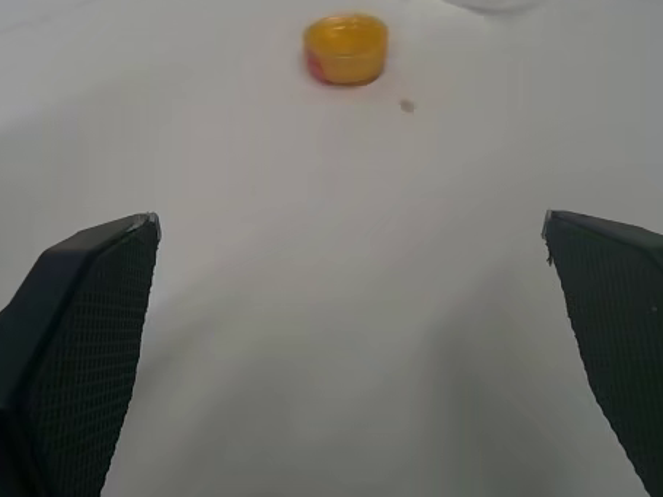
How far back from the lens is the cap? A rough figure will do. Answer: About 20 cm.
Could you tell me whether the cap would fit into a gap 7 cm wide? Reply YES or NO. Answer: YES
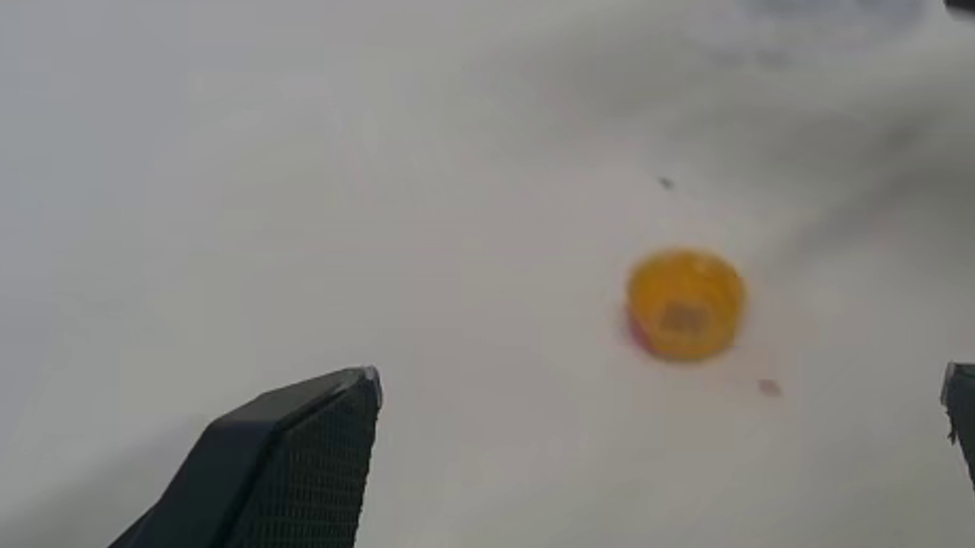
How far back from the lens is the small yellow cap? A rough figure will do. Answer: About 21 cm.
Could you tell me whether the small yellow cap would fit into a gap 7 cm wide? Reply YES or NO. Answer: YES
